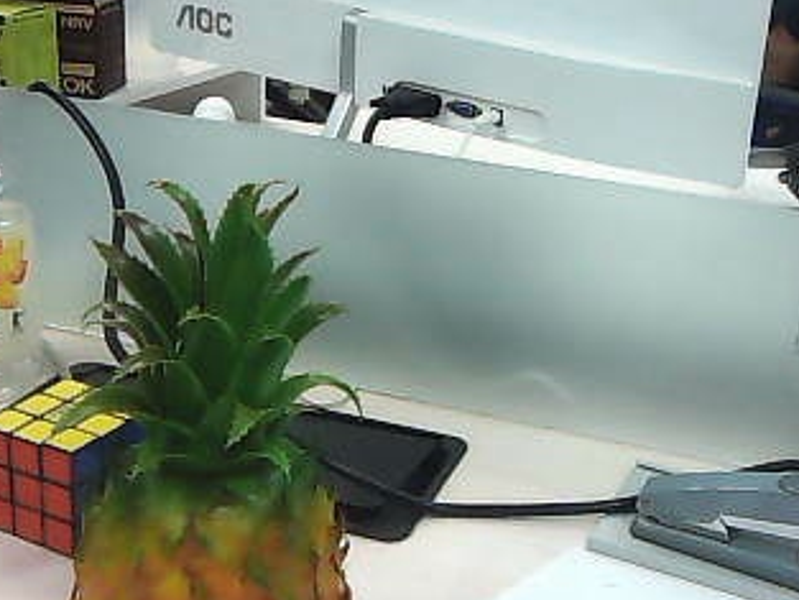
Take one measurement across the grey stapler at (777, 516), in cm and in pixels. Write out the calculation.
Physical size ≈ 5.3 cm
Edge pixels: (758, 575), (792, 473)
Apparent size = sqrt((792 - 758)^2 + (575 - 473)^2) = 108 px
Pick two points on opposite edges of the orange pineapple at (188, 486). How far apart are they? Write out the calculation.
Physical size ≈ 7.7 cm
Edge pixels: (104, 486), (324, 488)
Apparent size = sqrt((324 - 104)^2 + (488 - 486)^2) = 220 px
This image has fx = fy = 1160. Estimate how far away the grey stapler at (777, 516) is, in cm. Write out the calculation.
Distance = focal length * physical size / apparent size = 1160 * 5.3 / 108 = 56.9 cm
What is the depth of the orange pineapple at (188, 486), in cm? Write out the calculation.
Distance = focal length * physical size / apparent size = 1160 * 7.7 / 220 = 40.6 cm
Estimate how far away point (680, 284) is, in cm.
66.9
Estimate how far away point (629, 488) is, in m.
0.659
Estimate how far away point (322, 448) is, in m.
0.665
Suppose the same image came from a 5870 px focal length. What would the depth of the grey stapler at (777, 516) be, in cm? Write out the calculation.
Distance = focal length * physical size / apparent size = 5870 * 5.3 / 108 = 288.1 cm
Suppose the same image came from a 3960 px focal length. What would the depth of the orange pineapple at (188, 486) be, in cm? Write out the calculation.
Distance = focal length * physical size / apparent size = 3960 * 7.7 / 220 = 138.6 cm
